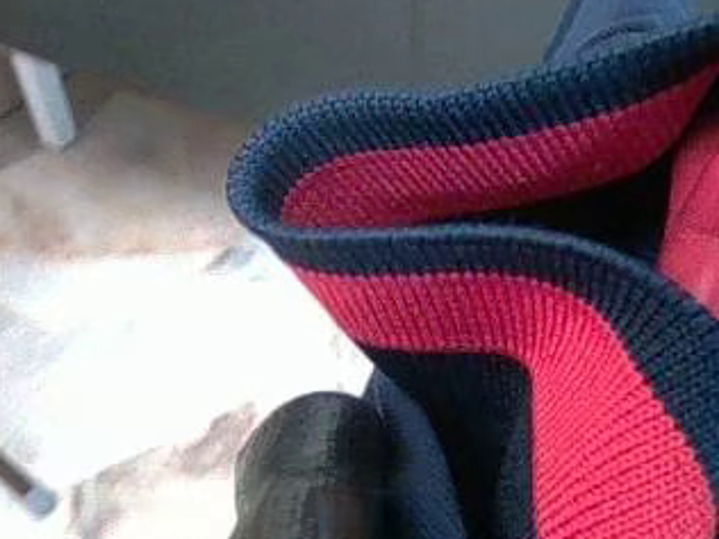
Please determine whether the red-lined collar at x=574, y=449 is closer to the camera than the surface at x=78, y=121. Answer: Yes
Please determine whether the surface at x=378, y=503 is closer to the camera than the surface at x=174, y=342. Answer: Yes
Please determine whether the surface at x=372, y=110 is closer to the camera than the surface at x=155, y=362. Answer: Yes
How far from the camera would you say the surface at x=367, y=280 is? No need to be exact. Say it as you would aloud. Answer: Seven centimetres
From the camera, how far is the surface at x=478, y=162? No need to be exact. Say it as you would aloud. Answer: Seven centimetres
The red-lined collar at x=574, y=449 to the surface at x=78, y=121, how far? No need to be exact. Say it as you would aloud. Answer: One hundred forty-one centimetres
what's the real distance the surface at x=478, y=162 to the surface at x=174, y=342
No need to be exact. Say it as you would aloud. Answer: One hundred three centimetres
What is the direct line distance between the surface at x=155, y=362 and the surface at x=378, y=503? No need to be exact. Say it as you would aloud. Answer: One hundred two centimetres
